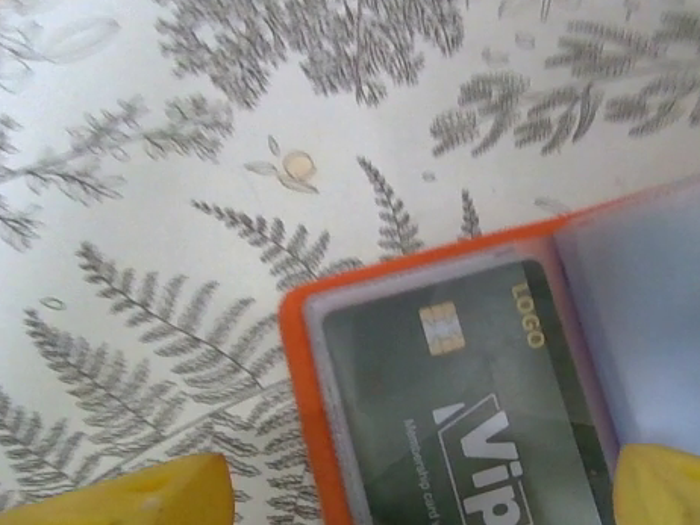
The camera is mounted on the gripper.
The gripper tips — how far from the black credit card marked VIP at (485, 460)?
42 millimeters

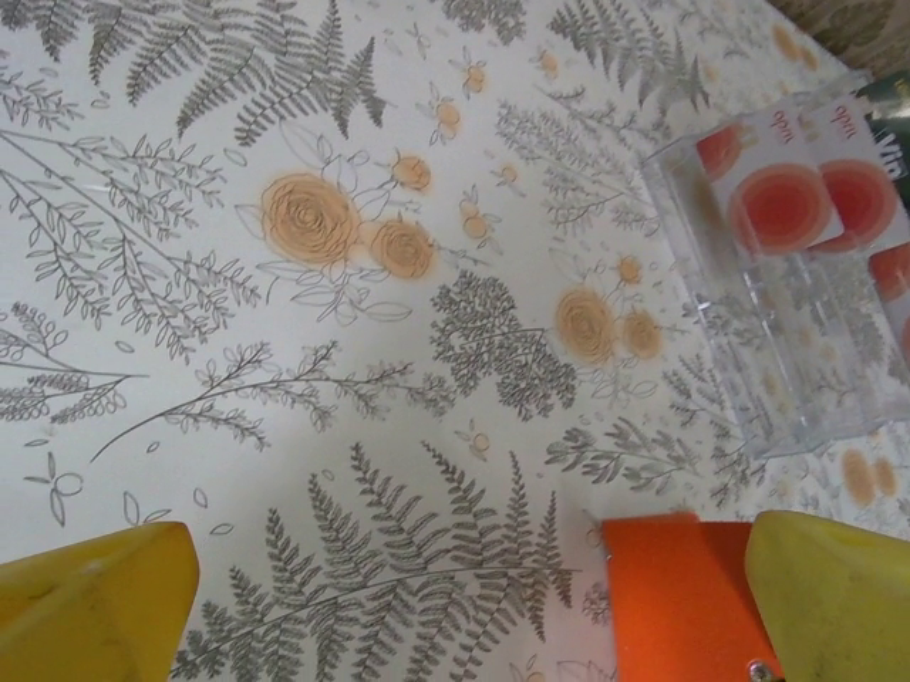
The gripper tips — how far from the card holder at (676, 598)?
173 millimeters

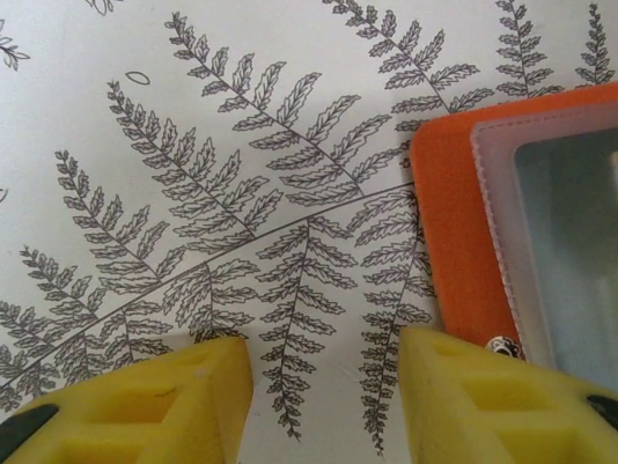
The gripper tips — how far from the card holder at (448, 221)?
38 millimeters

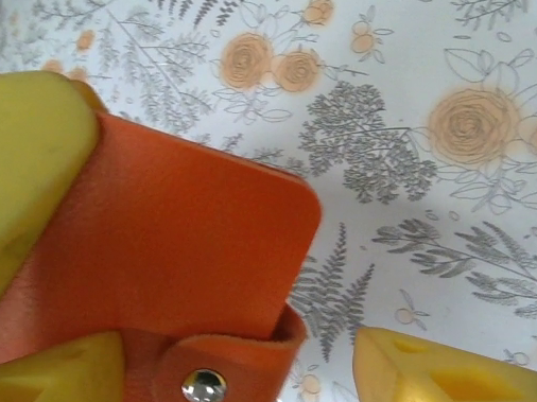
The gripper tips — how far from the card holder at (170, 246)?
31 millimeters

